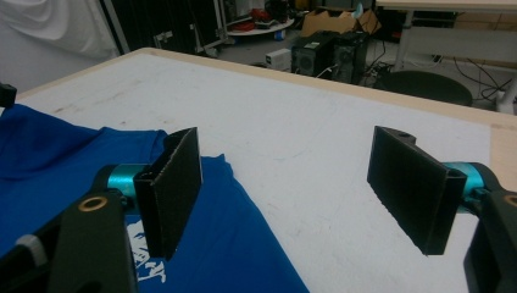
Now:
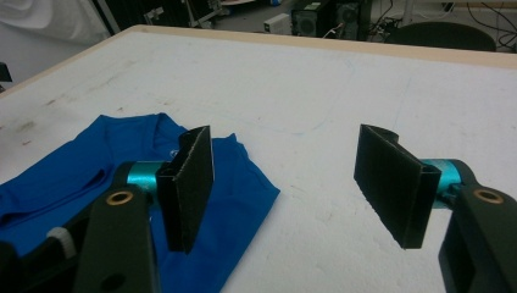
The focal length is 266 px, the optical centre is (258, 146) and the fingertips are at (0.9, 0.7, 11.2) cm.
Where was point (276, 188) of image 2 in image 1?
[254, 205]
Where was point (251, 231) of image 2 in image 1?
[228, 243]
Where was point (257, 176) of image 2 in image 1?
[240, 192]
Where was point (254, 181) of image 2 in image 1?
[236, 196]
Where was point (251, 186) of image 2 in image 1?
[233, 200]
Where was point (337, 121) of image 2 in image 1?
[316, 151]
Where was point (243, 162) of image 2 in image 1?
[229, 180]
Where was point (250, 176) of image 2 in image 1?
[233, 191]
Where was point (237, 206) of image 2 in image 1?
[218, 217]
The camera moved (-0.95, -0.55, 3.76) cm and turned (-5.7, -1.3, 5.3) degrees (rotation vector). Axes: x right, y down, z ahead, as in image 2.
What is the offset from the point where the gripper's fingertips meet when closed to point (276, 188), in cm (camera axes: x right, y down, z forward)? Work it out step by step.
In image 1: (254, 205)
Lens distortion: small
With the camera's turn undone = (254, 205) rotated by (5.7, 1.3, -5.3) degrees = (264, 178)
Disparity in x = 264 - 276 = -12 px
Pixels from centre = 264 - 258 = 6 px
Depth = (focal length * move right - pixels from centre * move ahead) / disparity = (266 * (-0.95) - 6 * 3.76) / (-12) = (-252.7 - 22.56) / (-12) = -275.26 / (-12) = 22.9 cm
Right of the camera = (x - centre x) * depth / focal length = (276 - 258) * 22.9 / 266 = 1.5 cm
Down from the camera = (y - centre y) * depth / focal length = (188 - 146) * 22.9 / 266 = 3.6 cm
Offset = (right, down, depth) - fingertips = (1.5, 3.6, 22.9) - (0.9, 0.7, 11.2) = (0.6, 2.9, 11.7) cm
Between the fingers? no
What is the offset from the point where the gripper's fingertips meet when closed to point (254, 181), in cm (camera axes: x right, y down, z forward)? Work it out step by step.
In image 1: (236, 196)
Lens distortion: small
With the camera's turn undone = (236, 196) rotated by (5.7, 1.3, -5.3) degrees = (246, 171)
Disparity in y = 171 - 181 = -10 px
Pixels from centre = 171 - 146 = 25 px
Depth = (focal length * move down - pixels from centre * move ahead) / disparity = (266 * (-0.55) - 25 * 3.76) / (-10) = (-146.3 - 94) / (-10) = -240.3 / (-10) = 24.0 cm
Right of the camera = (x - centre x) * depth / focal length = (254 - 258) * 24.0 / 266 = -0.4 cm
Down from the camera = (y - centre y) * depth / focal length = (181 - 146) * 24.0 / 266 = 3.2 cm
Offset = (right, down, depth) - fingertips = (-0.4, 3.2, 24.0) - (0.9, 0.7, 11.2) = (-1.3, 2.5, 12.8) cm
Between the fingers? no
